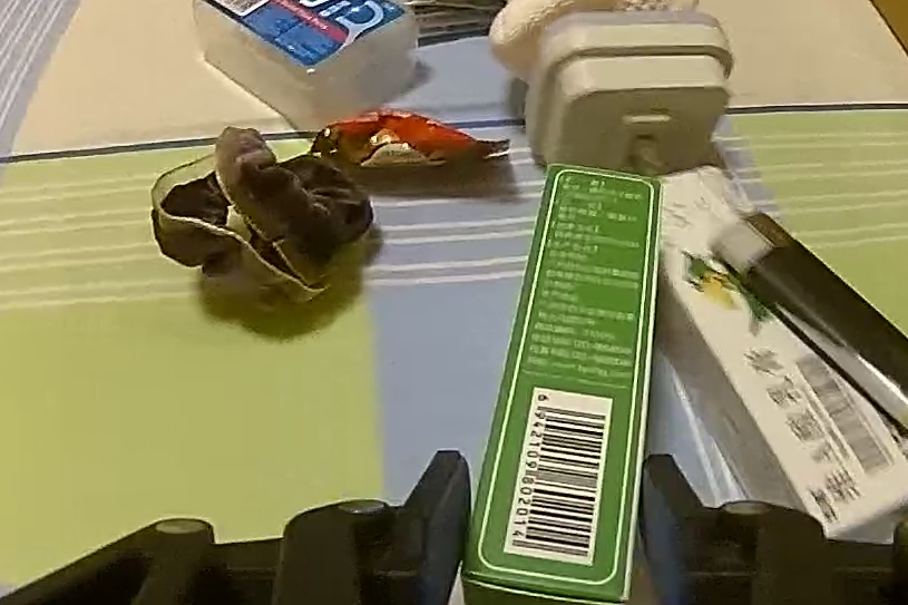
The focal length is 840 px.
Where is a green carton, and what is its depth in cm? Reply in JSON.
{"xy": [552, 539], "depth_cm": 14.3}
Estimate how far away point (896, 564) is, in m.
0.091
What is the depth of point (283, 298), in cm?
24.9
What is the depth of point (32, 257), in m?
0.248
